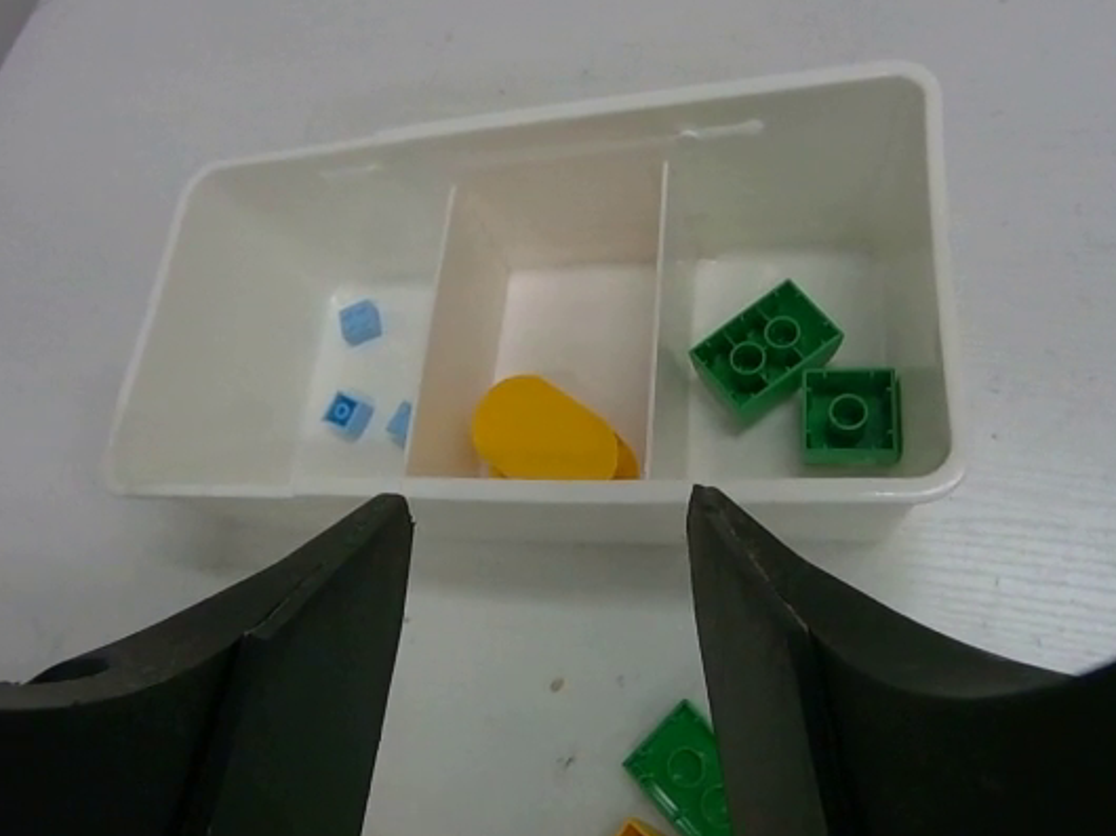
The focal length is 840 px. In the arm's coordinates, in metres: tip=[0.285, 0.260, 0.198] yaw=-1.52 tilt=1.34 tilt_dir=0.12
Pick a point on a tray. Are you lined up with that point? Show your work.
Tray: pixel (554, 121)
Where the gripper would land if it went straight down: (715, 658)
Gap right in the picture: about -0.024 m
Gap up in the picture: about 0.169 m
Picture right, in the arm's axes = (cos(yaw), sin(yaw)) = (cos(-1.52), sin(-1.52)) = (0.051, -0.999)
Picture up, in the arm's axes = (-sin(yaw), cos(yaw)) = (0.999, 0.051)
Move = gap right * picture right + gap up * picture up = -0.024 * (0.051, -0.999) + 0.169 * (0.999, 0.051) = (0.168, 0.033) m
Goal = tip + move = (0.285, 0.260) + (0.168, 0.033) = (0.453, 0.293) m
Length of the move = sqrt(0.168^2 + 0.033^2) = 0.171 m
Lined up (within 0.02 m)? 0.171 >= 0.02, so no
